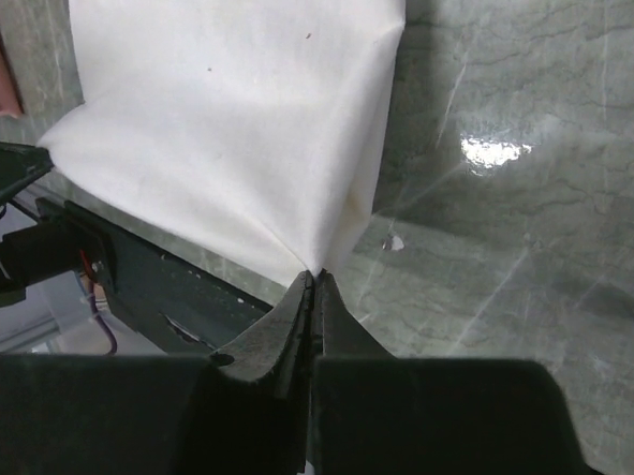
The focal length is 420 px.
[request] Please determine whether the spot at 164,72 is closer to the camera than the spot at 600,460. Return a boolean.
[reply] False
[request] Need depth of the spot at 431,188 from the camera. Use centimeters. Round it.
[reply] 17 cm.
[request] Could you tell me how far apart the spot at 572,118 and the spot at 306,134 really are? Use centimeters. Round it.
[reply] 10 cm.
[request] The spot at 588,383 and the spot at 572,118: which of them is farther from the lens?
[reply] The spot at 588,383.
[request] Guess how far the spot at 306,134 is from the lens. Use centimeters. Round it.
[reply] 18 cm.
[request] I'm checking: the spot at 430,224 further than 33 cm from the camera? Return a boolean.
[reply] False
[request] how far away is the spot at 588,383 from the spot at 431,188
Use centimeters. Round it.
[reply] 9 cm.
